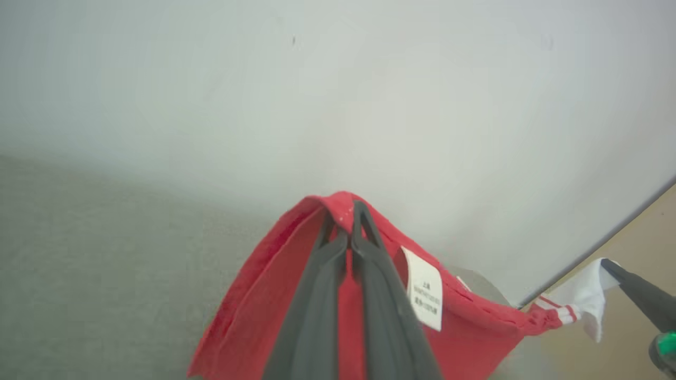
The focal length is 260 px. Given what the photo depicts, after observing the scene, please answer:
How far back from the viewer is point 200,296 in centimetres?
24.7

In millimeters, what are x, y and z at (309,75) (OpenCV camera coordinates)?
(-51, -218, 444)

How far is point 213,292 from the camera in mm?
258

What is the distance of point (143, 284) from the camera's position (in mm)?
229

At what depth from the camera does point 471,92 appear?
0.540 m

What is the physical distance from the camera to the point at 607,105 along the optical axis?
66.1 centimetres

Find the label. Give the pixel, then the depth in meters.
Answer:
(425, 287), 0.122 meters

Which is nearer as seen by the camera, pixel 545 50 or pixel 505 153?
pixel 545 50

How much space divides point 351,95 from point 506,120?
1.310ft

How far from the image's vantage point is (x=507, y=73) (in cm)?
53.5

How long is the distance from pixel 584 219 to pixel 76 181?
4.746ft

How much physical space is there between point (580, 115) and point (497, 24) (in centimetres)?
40.3

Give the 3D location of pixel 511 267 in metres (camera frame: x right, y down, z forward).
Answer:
(0.694, 0.272, 1.011)

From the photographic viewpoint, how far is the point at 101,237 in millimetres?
244

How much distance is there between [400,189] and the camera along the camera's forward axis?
2.093ft

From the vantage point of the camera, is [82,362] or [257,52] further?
[257,52]

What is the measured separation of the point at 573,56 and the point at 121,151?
0.948 m
